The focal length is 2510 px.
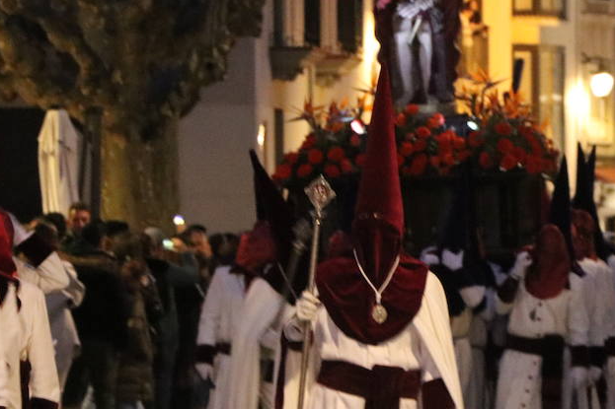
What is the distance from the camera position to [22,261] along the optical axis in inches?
543

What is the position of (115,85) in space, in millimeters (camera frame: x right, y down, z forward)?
(-2390, -1490, 31472)

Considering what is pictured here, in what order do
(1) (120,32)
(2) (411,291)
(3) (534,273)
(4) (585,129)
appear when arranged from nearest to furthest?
(2) (411,291) → (3) (534,273) → (1) (120,32) → (4) (585,129)

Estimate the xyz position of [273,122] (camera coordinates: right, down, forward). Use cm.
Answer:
(-50, -123, 3780)

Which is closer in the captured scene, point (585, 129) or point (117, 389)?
point (117, 389)

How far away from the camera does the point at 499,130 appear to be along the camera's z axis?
20.2 metres

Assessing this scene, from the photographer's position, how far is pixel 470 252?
18850mm

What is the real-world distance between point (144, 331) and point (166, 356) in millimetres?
3921

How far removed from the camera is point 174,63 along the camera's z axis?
32374 millimetres

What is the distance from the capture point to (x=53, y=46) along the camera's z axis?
107 feet

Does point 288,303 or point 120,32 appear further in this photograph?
point 120,32

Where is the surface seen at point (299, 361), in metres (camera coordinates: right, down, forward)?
(-0.04, 0.79, 12.58)

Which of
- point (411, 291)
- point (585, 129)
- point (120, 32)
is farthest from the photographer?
point (585, 129)

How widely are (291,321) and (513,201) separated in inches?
358

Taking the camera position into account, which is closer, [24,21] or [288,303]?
[288,303]

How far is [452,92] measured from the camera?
22.5 metres

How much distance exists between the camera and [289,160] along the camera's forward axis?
19.6 metres

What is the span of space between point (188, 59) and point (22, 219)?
4.00m

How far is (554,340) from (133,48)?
13.6 metres

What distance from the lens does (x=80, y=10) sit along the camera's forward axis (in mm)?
30994

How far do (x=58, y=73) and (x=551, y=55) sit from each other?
31.7m

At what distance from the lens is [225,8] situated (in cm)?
3193

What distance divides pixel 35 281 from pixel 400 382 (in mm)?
2791
